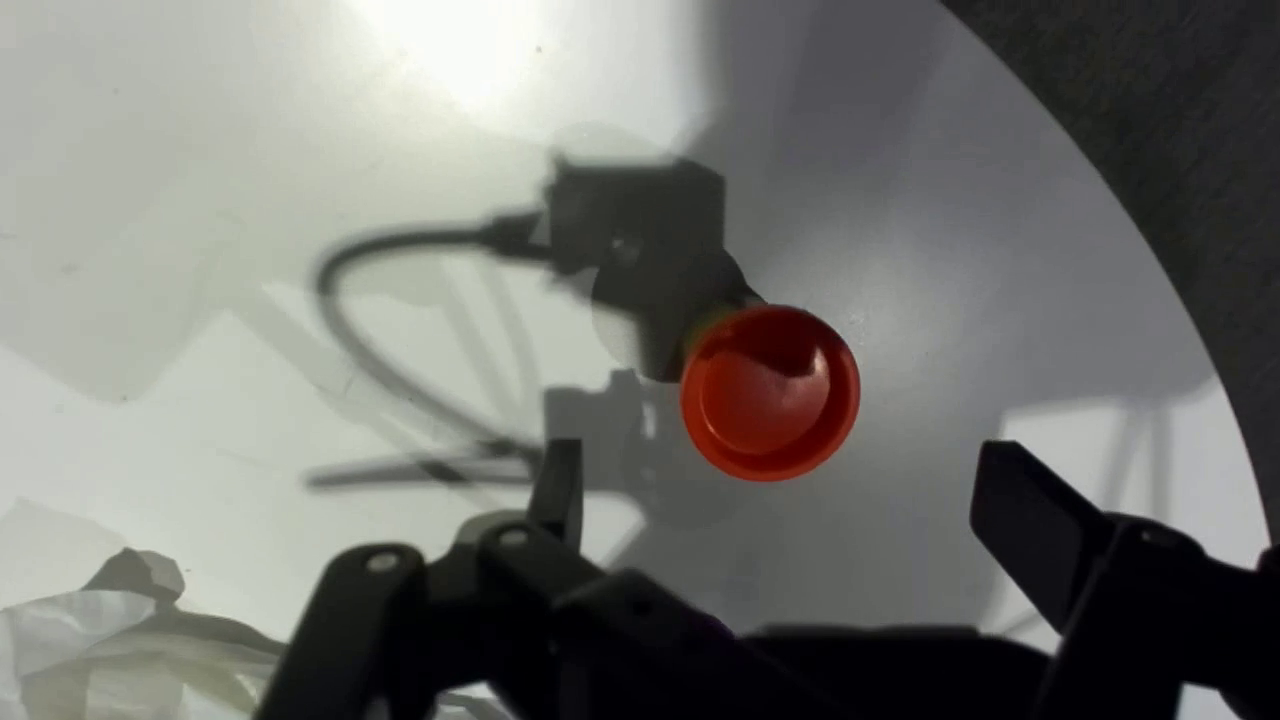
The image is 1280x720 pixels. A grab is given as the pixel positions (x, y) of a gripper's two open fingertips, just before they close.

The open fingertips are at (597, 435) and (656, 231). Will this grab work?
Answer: No

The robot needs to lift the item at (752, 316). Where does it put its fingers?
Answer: [[655, 431], [845, 299]]

